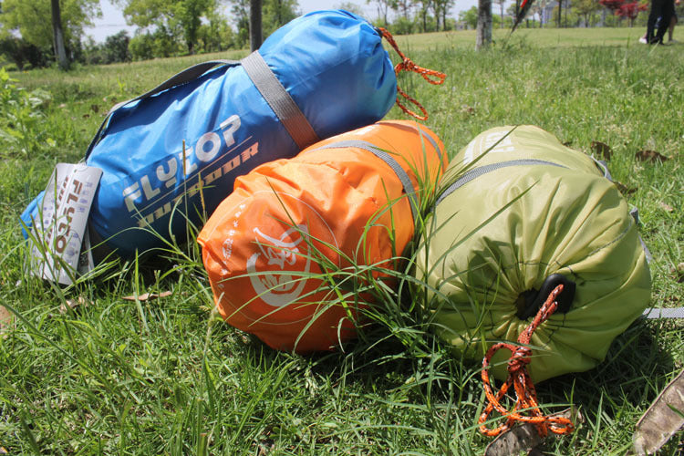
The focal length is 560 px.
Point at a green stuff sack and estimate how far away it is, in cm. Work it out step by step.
Pixel: (527, 250)
Opposite edges: (480, 135), (584, 368)
Apparent size = √((584 - 480)² + (368 - 135)²) = 255 px
Actual size ≈ 18.1 cm
Distance = focal length · actual size / apparent size = 560 · 18.1 / 255 = 39.7 cm
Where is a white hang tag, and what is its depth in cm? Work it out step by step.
Pixel: (64, 223)
Opposite edges: (52, 281), (77, 164)
Apparent size = √((77 - 52)² + (281 - 164)²) = 120 px
Actual size ≈ 12.0 cm
Distance = focal length · actual size / apparent size = 560 · 12.0 / 120 = 56.0 cm
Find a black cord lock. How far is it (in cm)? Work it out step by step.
Pixel: (544, 293)
Opposite edges: (516, 314), (574, 284)
Apparent size = √((574 - 516)² + (314 - 284)²) = 65 px
Actual size ≈ 4.4 cm
Distance = focal length · actual size / apparent size = 560 · 4.4 / 65 = 37.9 cm
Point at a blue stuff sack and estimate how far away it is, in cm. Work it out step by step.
Pixel: (230, 125)
Opposite edges: (27, 223), (380, 37)
Apparent size = √((380 - 27)² + (223 - 37)²) = 399 px
Actual size ≈ 41.0 cm
Distance = focal length · actual size / apparent size = 560 · 41.0 / 399 = 57.5 cm
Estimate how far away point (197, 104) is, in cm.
58.9
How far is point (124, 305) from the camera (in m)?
0.541
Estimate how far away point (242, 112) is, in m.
0.573
